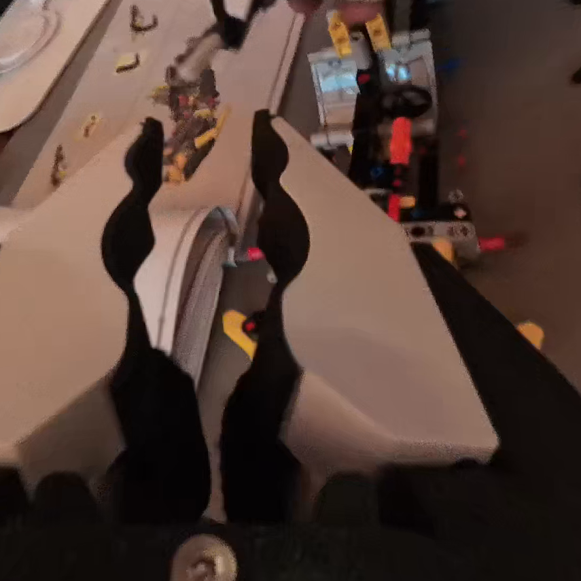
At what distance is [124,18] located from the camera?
1.401 ft

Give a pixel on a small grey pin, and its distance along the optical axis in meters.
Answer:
(196, 50), 0.366 meters

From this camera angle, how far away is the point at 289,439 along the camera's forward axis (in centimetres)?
7.9

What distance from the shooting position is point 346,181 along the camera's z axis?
0.111 metres

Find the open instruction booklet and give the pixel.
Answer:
[98, 103]

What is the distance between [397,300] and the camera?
0.089 metres

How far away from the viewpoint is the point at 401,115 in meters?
0.235
